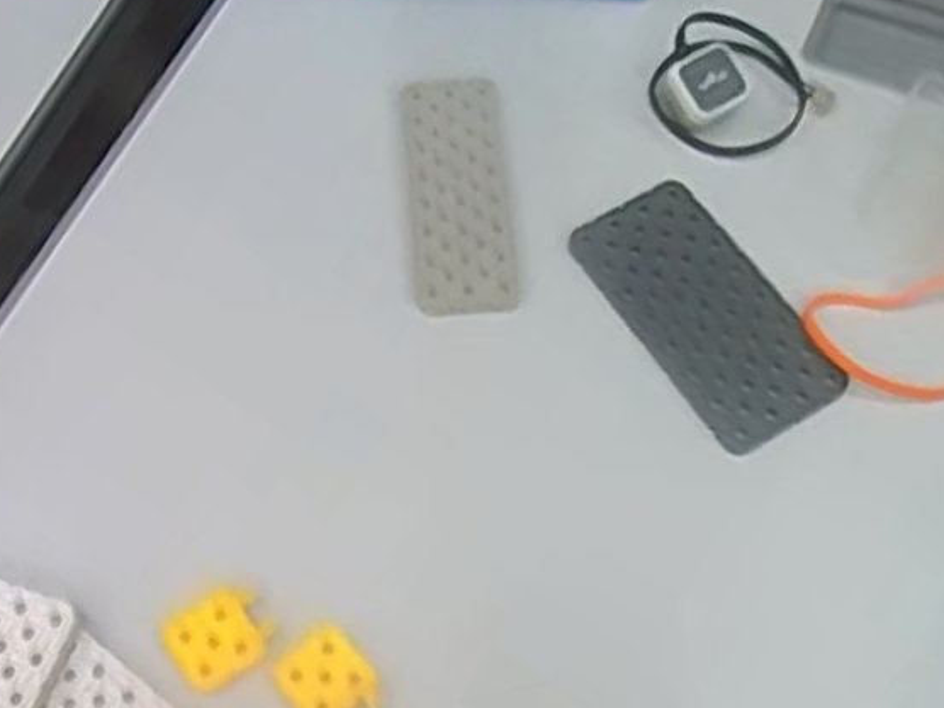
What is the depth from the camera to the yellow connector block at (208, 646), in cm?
39.2
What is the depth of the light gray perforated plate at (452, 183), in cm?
46.6
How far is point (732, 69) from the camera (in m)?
0.459
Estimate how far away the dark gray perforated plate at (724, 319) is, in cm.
44.3
